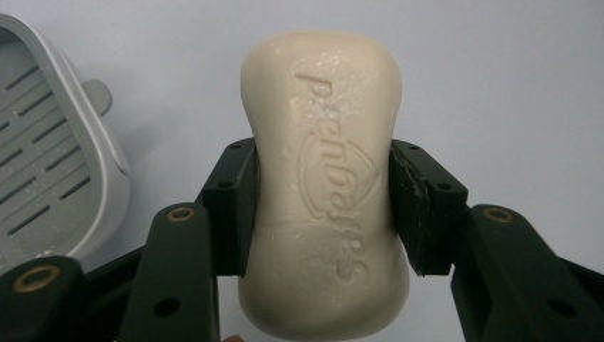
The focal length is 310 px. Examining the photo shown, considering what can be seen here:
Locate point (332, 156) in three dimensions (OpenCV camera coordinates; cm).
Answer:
(0.9, -0.5, 9.4)

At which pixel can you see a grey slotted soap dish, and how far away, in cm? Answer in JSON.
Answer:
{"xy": [50, 164], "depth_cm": 14.8}

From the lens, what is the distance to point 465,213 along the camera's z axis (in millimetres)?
77

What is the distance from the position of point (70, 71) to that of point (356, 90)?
139 mm

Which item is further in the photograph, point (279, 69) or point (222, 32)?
point (222, 32)

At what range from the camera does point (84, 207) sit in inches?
5.66

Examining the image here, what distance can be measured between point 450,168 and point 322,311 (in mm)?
158

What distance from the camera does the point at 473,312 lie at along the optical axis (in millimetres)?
70

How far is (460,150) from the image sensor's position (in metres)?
0.212

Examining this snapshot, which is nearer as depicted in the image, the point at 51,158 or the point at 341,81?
the point at 341,81

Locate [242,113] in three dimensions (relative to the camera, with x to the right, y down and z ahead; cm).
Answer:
(-3.9, -3.8, 20.1)

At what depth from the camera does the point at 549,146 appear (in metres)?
0.221

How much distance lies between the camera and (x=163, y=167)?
187mm

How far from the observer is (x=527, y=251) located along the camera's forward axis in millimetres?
63

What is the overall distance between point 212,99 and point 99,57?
7.8 cm

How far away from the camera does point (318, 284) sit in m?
0.090

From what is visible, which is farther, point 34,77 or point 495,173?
point 495,173

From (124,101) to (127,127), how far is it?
1.8 cm
